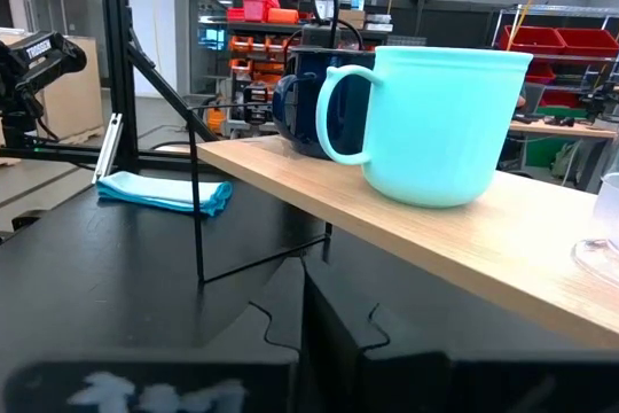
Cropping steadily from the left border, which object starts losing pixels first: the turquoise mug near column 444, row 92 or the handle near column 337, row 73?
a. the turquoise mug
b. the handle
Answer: b
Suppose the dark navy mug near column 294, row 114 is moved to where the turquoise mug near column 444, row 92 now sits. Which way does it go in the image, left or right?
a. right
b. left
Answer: a
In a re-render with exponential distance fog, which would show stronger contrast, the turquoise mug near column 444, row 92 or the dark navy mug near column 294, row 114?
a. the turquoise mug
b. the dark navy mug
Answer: a
